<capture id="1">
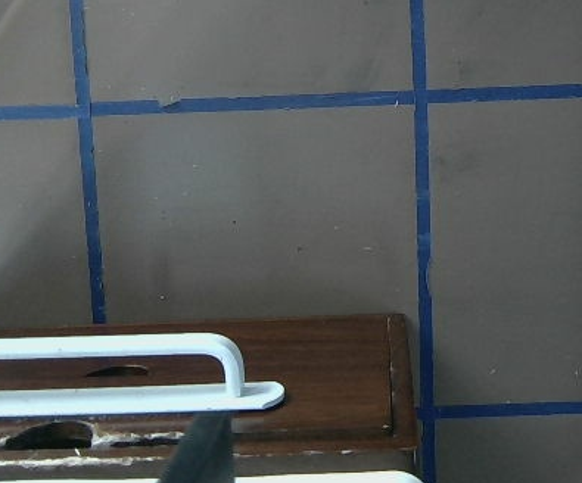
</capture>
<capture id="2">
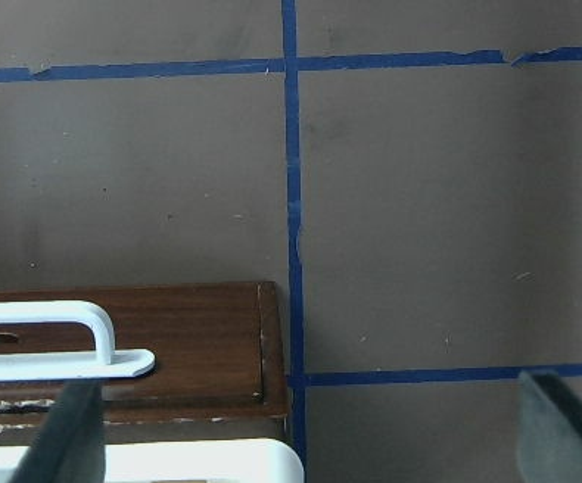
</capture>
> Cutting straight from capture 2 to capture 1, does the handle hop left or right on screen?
Right
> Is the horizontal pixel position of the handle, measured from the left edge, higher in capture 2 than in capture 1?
No
